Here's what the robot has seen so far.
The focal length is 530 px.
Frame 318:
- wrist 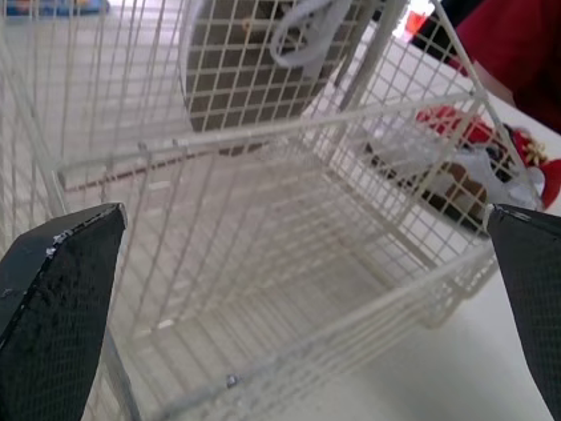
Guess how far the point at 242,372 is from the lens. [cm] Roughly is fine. 14 centimeters
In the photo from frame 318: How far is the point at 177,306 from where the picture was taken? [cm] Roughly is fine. 27 centimeters
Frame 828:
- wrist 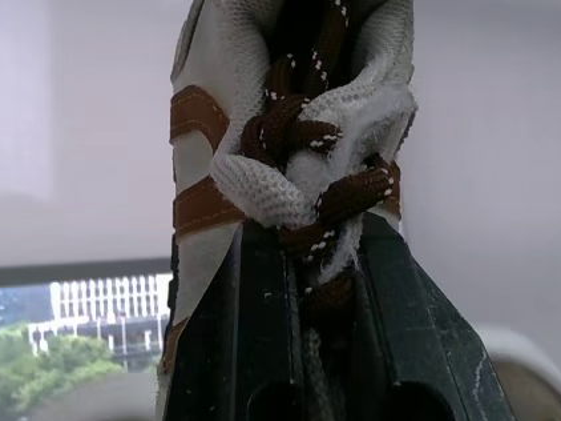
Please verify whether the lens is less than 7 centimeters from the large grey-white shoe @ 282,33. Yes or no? no
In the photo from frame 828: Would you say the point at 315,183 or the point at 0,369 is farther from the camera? the point at 0,369
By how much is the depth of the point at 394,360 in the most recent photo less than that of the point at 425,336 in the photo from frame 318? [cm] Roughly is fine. 26 centimeters
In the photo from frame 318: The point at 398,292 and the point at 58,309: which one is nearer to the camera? the point at 58,309
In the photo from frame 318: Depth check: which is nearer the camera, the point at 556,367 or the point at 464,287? the point at 556,367
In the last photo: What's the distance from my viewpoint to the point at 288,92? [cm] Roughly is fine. 9 centimeters
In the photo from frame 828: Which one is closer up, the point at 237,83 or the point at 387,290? the point at 387,290
